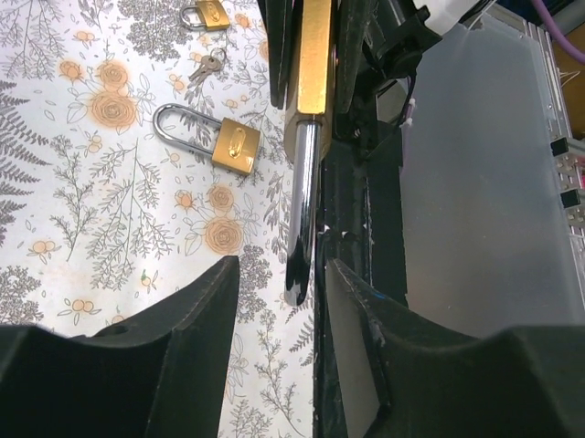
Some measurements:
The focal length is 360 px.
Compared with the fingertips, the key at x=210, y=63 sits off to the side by 9 cm left.
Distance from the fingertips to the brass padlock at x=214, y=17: 40 cm.
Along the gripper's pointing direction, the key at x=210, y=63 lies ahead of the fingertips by 34 cm.
